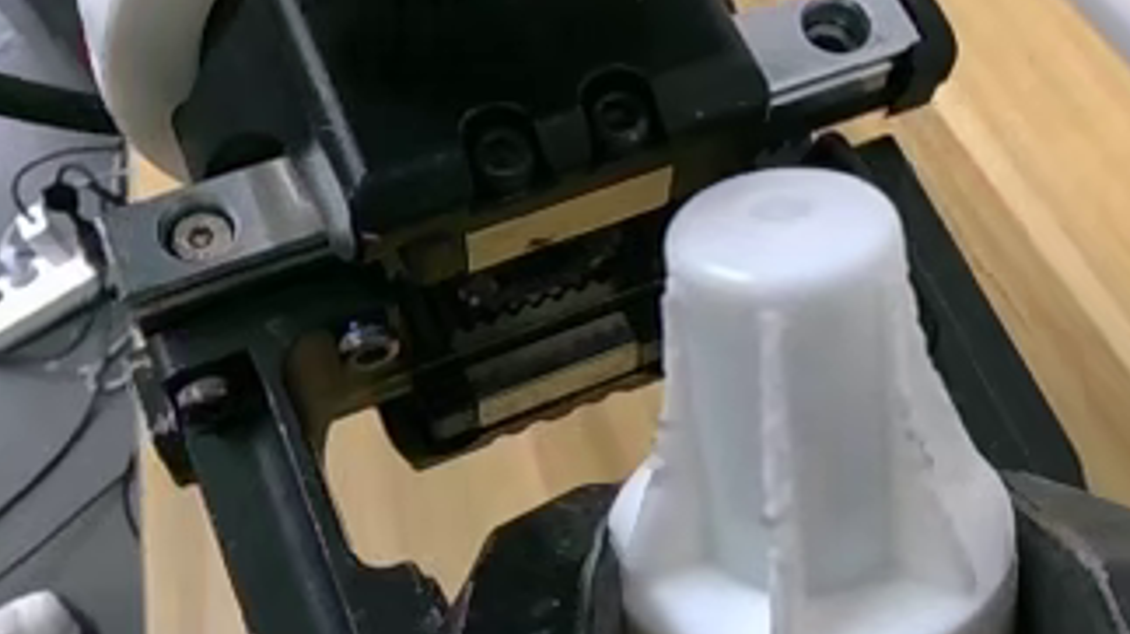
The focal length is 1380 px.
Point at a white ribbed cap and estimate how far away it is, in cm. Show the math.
Location: (813, 527)
Edges: (613, 521), (1012, 521)
Size in the image = 1012 − 613 = 399 px
Actual size ≈ 2.5 cm
Distance from the camera = focal length × actual size ÷ size in the image = 1380 × 2.5 ÷ 399 = 8.6 cm
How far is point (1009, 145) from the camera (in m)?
0.391
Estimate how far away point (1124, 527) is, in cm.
8.4
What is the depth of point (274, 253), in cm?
12.1
